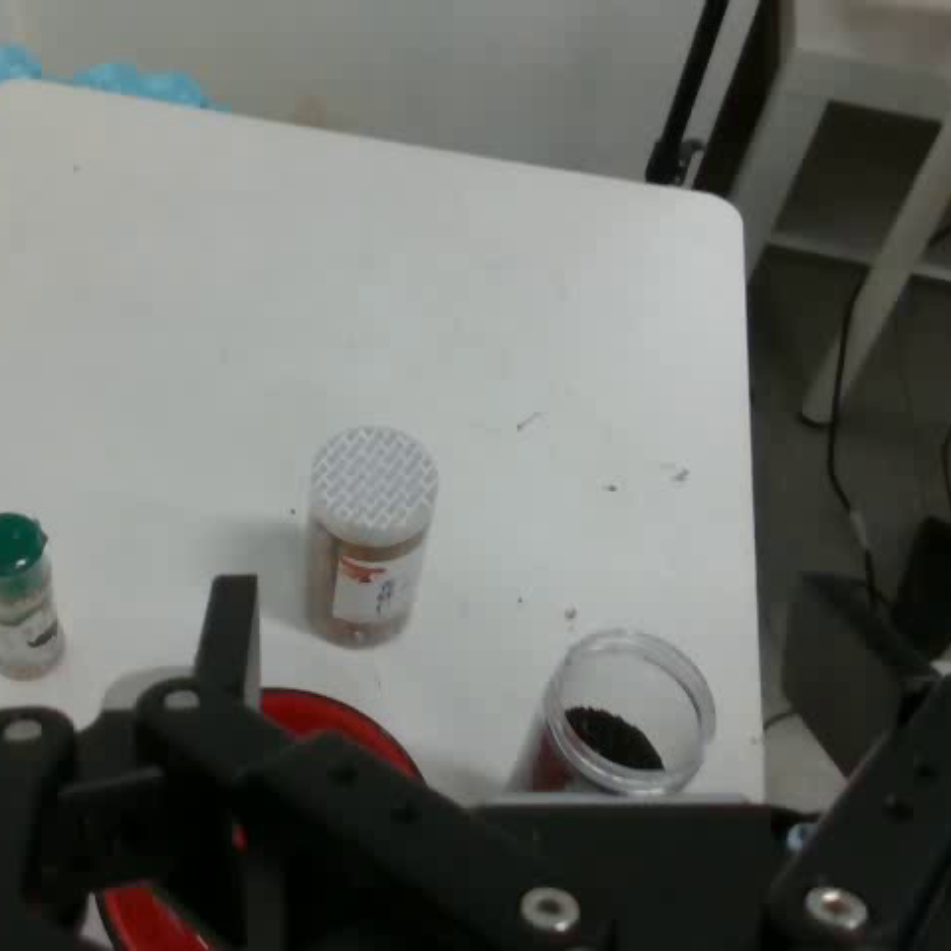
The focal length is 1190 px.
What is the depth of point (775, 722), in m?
1.234
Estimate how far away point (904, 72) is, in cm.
119.3
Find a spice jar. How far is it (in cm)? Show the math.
Position in the image: (373, 480)
Endpoints: (310, 535), (426, 535)
Size in the image = 426 - 310 = 116 px
Actual size: about 5.9 cm
Depth = focal length * actual size / size in the image = 1190 * 5.9 / 116 = 60.5 cm
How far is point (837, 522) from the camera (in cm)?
139.9
